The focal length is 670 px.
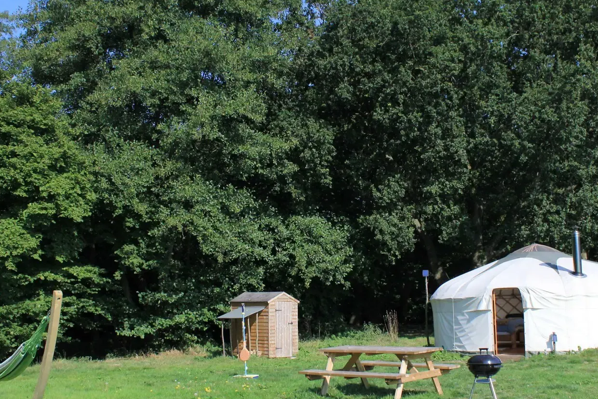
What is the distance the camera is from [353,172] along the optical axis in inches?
832

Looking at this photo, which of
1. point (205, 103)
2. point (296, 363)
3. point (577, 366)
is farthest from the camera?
point (205, 103)

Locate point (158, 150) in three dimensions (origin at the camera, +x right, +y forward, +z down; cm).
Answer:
(-385, 1849, -133)

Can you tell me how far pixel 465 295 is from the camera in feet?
51.9

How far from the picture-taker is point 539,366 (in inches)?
506

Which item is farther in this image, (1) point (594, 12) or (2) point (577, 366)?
(1) point (594, 12)

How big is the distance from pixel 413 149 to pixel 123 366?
10.6m

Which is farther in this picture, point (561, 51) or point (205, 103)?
point (561, 51)

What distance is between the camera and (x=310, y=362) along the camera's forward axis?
15028 mm

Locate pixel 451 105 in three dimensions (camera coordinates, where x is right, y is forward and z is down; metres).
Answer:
(4.45, 19.58, -2.73)

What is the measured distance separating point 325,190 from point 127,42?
7683mm

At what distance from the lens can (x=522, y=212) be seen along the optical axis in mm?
20428

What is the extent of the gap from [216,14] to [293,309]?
9241 millimetres

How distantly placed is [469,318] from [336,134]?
762 centimetres

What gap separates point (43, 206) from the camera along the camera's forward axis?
16.1 metres

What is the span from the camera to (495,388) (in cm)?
992

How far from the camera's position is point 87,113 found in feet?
61.2

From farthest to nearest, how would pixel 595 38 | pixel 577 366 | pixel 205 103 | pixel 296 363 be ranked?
pixel 595 38
pixel 205 103
pixel 296 363
pixel 577 366

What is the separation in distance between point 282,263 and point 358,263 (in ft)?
8.82

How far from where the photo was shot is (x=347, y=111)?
21.6m

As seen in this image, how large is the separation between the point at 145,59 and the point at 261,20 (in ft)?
13.5

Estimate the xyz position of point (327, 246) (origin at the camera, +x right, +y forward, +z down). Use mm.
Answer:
(824, 19613, 1368)

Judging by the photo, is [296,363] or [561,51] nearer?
[296,363]
